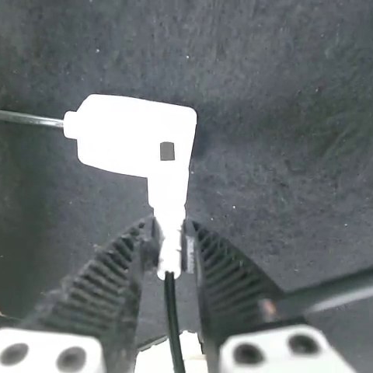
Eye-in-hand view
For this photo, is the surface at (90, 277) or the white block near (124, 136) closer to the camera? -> The surface at (90, 277)
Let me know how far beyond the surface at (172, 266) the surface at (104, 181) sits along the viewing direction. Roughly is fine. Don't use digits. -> Five centimetres
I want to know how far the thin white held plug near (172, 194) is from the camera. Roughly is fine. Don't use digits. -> Thirteen centimetres
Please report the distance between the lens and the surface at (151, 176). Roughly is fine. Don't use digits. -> Fourteen centimetres
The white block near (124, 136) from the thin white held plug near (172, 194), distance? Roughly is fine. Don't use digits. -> Three centimetres
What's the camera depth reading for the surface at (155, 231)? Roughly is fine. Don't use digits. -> Thirteen centimetres
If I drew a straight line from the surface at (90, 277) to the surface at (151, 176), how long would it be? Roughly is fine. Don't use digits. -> Five centimetres
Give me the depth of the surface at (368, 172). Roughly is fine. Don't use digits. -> Seventeen centimetres
